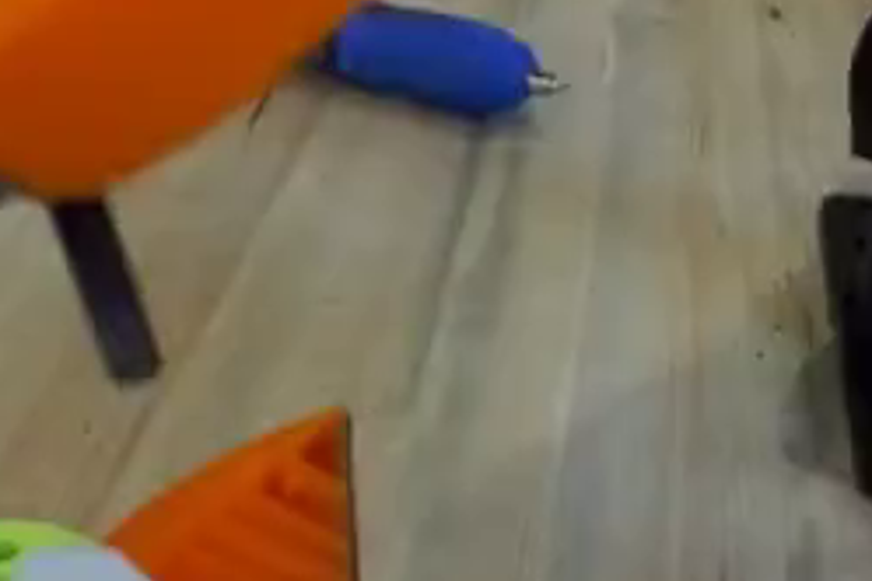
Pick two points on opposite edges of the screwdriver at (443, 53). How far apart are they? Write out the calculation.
Real span ≈ 4.5 cm
Edges: (430, 104), (453, 16)
Apparent span = sqrt((453 - 430)^2 + (104 - 16)^2) = 91 px
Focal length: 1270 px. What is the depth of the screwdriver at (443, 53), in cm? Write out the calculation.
Distance from the camera = focal length * real span / apparent span = 1270 * 4.5 / 91 = 62.8 cm
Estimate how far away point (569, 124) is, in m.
0.649
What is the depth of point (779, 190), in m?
0.595
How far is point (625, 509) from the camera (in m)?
0.419
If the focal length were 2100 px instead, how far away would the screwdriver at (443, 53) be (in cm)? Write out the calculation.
Distance from the camera = focal length * real span / apparent span = 2100 * 4.5 / 91 = 103.8 cm
